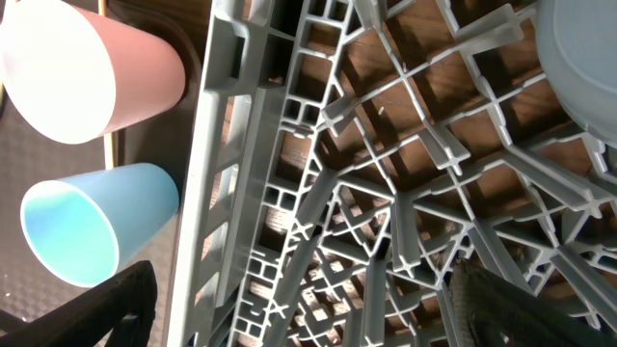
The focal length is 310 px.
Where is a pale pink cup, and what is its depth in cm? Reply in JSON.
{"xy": [93, 72], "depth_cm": 16.7}
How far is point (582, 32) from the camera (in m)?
0.12
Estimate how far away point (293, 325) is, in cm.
28.0
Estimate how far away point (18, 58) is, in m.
0.18
